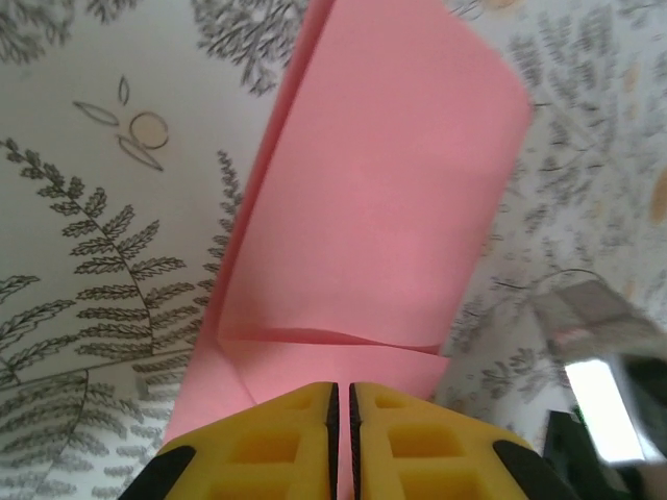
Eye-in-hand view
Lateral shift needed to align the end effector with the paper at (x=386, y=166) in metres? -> Approximately 0.013 meters to the right.
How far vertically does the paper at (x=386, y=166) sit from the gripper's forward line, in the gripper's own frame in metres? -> Moving 0.041 meters up aligns it.
